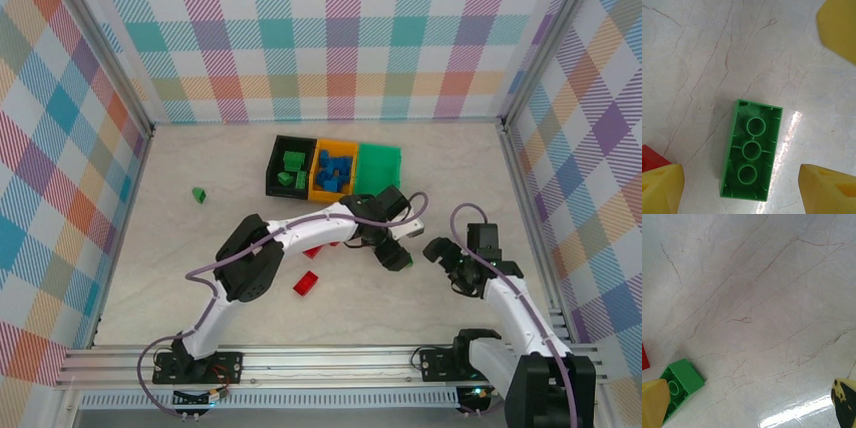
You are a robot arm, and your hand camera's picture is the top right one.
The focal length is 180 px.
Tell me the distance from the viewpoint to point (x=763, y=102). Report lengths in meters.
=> 0.140 meters.
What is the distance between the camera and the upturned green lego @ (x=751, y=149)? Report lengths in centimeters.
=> 12.4 centimeters.
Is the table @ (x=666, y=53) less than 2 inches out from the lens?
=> No.
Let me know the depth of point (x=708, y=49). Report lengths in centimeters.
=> 13.2 centimeters.
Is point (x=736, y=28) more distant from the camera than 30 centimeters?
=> No.
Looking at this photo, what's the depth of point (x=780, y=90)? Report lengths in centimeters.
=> 14.4 centimeters.
